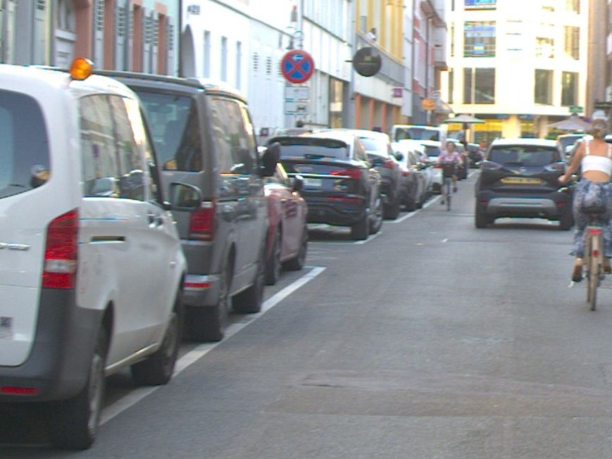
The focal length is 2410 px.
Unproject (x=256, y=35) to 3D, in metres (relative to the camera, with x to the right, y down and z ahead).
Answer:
(-1.02, -3.96, 49.69)

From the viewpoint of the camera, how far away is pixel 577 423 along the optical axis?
45.1 feet

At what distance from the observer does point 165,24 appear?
3752 cm

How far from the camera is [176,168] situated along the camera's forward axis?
1457 cm

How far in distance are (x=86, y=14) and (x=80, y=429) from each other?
848 inches

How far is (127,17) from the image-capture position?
34745 mm

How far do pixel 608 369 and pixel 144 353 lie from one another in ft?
16.1

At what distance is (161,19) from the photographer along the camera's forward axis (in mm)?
37493

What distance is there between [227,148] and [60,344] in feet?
21.9

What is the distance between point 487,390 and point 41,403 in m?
5.07

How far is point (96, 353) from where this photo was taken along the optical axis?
11296 millimetres

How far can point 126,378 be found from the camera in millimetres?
12520

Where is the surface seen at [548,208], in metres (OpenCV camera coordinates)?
(4.19, -0.36, 41.57)

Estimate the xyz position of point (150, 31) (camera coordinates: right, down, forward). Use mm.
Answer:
(-2290, -2902, 35629)

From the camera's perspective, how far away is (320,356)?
17.8 metres

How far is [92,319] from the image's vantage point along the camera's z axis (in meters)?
11.3
